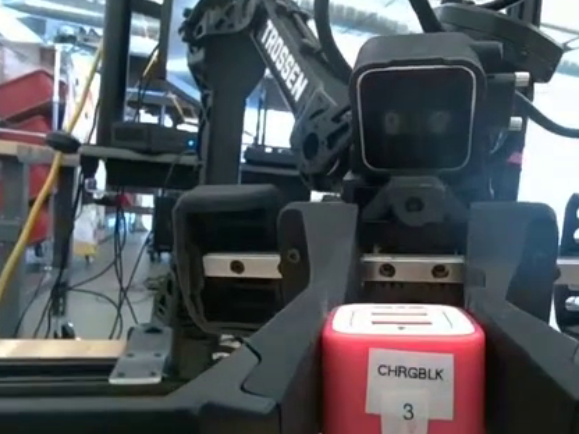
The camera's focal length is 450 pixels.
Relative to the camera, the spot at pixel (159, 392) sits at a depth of 49.7 cm.
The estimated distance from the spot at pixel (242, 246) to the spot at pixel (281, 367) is 13.0 cm.
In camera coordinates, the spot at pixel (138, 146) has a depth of 86.5 cm.
